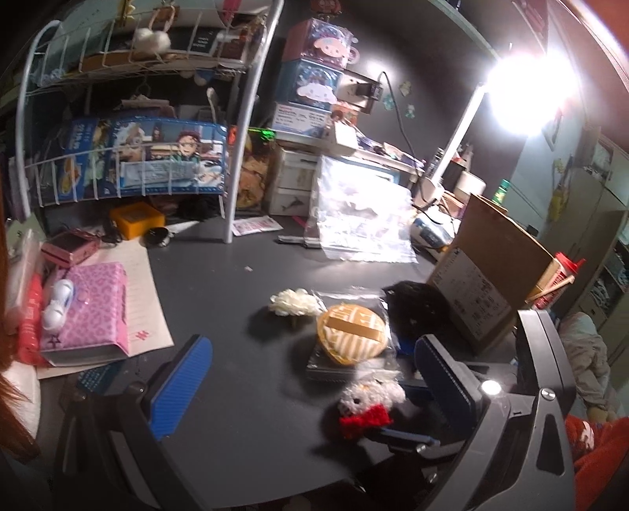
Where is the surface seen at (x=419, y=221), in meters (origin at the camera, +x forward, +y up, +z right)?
(0.479, 0.094, 0.228)

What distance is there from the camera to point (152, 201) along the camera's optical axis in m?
0.333

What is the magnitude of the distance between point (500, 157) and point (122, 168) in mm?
938

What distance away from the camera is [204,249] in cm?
31.1

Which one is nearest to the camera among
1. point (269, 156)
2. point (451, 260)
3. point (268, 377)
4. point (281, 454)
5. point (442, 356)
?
point (442, 356)

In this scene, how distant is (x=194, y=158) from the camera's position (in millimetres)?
276

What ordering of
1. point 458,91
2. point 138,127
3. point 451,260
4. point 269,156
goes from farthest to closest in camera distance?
point 458,91 → point 269,156 → point 451,260 → point 138,127

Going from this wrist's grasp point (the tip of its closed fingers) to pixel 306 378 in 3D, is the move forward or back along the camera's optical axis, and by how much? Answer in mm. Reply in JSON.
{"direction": "forward", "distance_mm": 76}

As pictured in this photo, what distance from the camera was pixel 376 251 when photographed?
1.358ft

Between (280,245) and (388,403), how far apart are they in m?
0.270

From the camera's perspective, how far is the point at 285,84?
0.333 metres

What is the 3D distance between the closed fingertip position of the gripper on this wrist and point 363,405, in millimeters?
99

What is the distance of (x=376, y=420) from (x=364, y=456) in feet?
0.137

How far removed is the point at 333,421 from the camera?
7.00 inches

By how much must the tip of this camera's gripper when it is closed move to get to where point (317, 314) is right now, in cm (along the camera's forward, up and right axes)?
(11.9, -1.6, 0.5)

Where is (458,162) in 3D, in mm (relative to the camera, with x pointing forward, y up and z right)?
(627, 333, 472)

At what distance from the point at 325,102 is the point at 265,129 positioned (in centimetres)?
11.9

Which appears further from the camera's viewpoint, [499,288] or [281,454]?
[499,288]

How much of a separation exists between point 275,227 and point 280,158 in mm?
121

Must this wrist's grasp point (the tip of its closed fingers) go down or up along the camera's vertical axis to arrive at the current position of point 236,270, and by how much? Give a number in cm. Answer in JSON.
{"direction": "up", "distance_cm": 2.9}

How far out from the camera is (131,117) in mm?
211

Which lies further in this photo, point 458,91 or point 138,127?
point 458,91

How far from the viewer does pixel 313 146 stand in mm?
389

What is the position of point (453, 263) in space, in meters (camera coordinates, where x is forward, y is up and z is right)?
(0.320, 0.002, 0.210)

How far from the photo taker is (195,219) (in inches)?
14.10

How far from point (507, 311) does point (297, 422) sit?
0.953 feet

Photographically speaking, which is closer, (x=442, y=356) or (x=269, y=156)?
(x=442, y=356)
